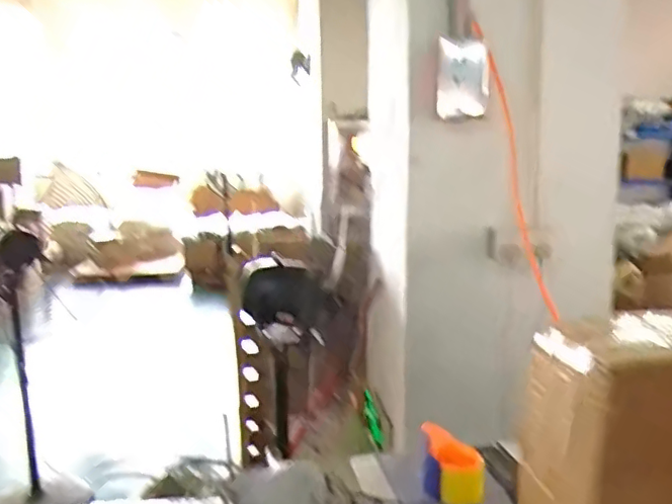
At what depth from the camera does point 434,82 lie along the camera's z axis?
1.568 m

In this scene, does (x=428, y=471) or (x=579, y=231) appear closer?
(x=428, y=471)

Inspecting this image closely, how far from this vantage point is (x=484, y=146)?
5.346 feet

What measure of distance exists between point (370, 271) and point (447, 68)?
2.593 feet

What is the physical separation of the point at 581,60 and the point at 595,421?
114.8 centimetres

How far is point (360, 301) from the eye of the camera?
6.401ft

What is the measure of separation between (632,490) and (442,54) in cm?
106.9

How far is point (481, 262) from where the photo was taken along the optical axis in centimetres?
174.1

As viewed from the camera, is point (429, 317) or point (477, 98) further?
point (429, 317)

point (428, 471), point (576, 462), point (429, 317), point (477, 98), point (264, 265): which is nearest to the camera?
point (576, 462)

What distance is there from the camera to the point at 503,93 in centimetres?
159.2

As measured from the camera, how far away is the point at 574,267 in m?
1.713

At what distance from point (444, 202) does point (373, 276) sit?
0.530m

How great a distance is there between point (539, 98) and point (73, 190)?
146.2cm

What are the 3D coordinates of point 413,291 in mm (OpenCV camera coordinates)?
(222, 115, 1753)

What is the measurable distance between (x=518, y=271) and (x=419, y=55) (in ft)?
2.187

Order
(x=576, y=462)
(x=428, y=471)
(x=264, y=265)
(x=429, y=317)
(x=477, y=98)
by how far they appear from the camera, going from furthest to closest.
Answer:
1. (x=429, y=317)
2. (x=477, y=98)
3. (x=264, y=265)
4. (x=428, y=471)
5. (x=576, y=462)

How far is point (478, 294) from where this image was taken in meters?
1.775

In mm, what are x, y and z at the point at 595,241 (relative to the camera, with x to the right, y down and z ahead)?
(733, -30, 1723)

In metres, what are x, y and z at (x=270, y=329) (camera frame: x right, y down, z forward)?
(-0.152, 0.181, 1.426)

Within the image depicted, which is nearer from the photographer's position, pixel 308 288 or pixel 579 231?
pixel 308 288

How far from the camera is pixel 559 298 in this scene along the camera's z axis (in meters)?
1.708

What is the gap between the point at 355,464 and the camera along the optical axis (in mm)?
1116
